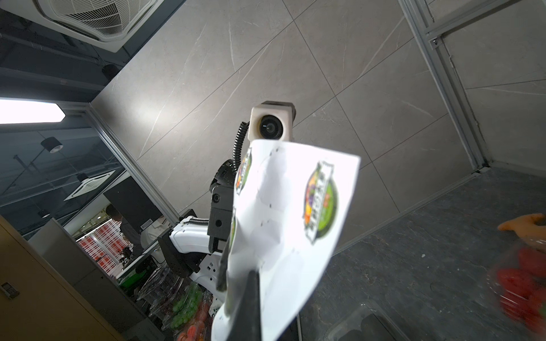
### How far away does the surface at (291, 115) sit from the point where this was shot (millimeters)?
150 mm

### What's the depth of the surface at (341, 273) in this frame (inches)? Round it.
24 in

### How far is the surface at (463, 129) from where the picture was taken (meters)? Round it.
0.61 m

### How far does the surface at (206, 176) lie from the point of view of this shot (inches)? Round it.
28 in

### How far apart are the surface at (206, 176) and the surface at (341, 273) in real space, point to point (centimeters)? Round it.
55 cm

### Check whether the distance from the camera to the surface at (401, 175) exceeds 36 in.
No

